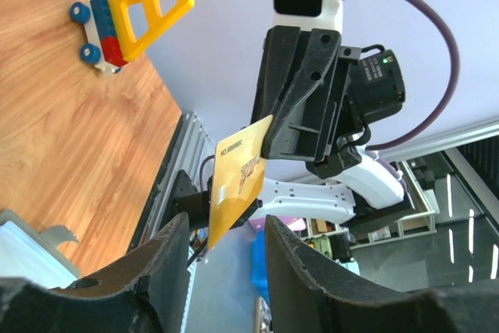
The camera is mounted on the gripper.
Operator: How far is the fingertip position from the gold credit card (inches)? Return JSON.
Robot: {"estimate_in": 1.7}
